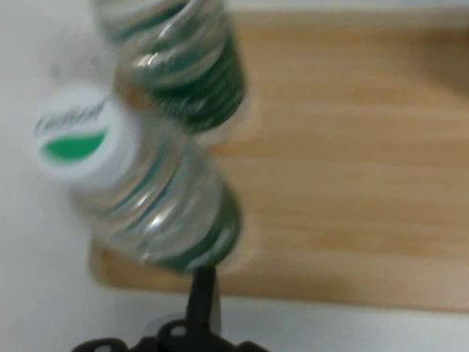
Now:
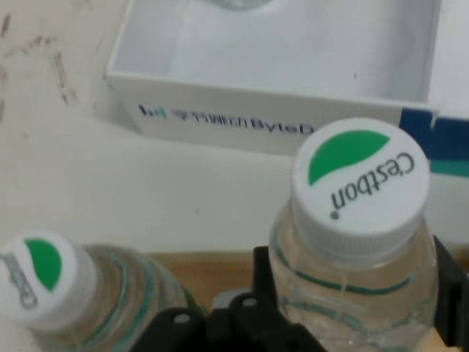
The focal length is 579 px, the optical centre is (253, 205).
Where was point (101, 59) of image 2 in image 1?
out of view
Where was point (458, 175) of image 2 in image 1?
out of view
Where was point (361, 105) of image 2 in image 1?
out of view
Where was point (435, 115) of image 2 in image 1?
out of view
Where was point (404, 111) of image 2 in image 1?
out of view
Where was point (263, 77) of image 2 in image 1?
out of view
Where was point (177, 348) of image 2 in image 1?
on the gripper
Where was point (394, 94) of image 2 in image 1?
out of view
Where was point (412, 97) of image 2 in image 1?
out of view
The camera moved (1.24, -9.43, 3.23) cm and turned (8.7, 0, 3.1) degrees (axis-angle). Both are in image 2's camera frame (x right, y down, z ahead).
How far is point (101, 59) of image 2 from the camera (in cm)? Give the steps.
Same point in image 1: out of view, so can't triangulate
Depth by eye ≈ 46.3 cm
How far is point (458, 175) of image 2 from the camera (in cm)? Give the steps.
Same point in image 1: out of view, so can't triangulate
Depth by eye ≈ 38.5 cm
